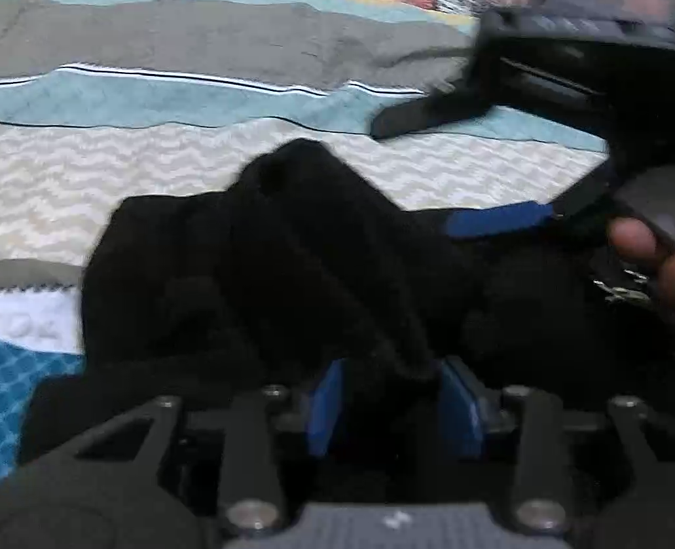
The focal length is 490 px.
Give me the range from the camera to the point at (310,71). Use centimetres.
Roughly 54.5 cm
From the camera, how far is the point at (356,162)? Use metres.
Roughly 0.444 m
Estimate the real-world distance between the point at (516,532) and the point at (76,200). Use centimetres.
Roughly 34.1 cm
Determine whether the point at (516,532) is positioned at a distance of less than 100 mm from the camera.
Yes
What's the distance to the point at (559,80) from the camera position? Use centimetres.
Roughly 13.1 cm
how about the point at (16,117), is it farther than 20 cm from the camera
Yes
